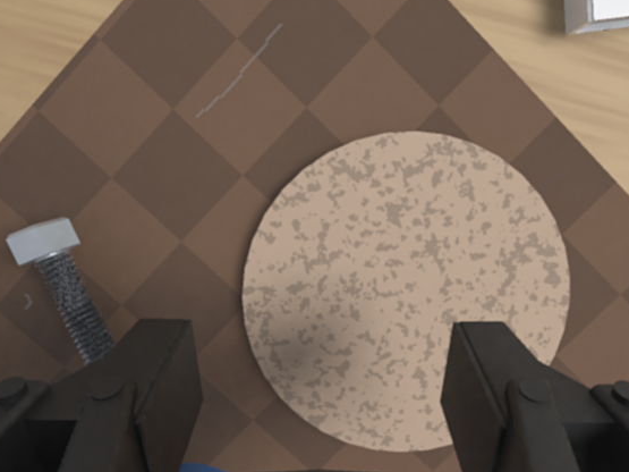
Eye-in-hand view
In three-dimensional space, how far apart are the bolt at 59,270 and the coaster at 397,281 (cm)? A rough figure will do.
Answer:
About 10 cm.
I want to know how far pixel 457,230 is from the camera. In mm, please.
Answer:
About 127 mm.
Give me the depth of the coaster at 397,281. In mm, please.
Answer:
About 129 mm.
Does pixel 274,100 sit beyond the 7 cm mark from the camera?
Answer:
Yes.
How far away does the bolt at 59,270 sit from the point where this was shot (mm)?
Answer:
About 124 mm.
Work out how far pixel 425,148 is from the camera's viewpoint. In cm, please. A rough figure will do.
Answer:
About 12 cm.
